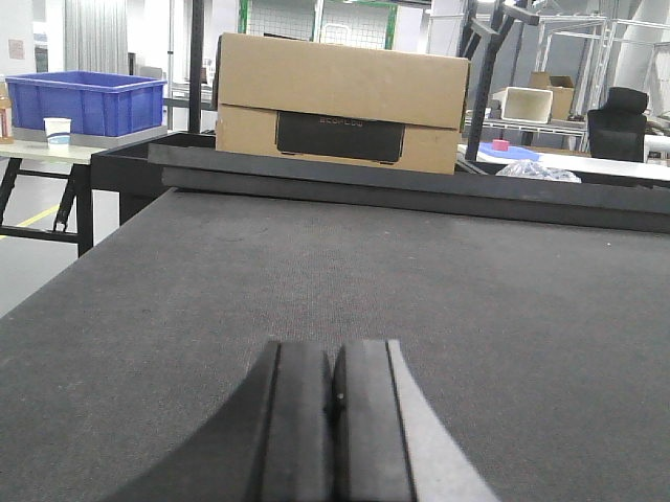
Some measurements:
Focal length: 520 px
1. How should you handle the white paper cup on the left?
Grip it gently and keep it upright.
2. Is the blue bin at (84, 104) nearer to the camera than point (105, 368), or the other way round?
point (105, 368)
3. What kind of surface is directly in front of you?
A flat, empty dark tabletop.
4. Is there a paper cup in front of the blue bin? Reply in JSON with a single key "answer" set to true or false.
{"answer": true}
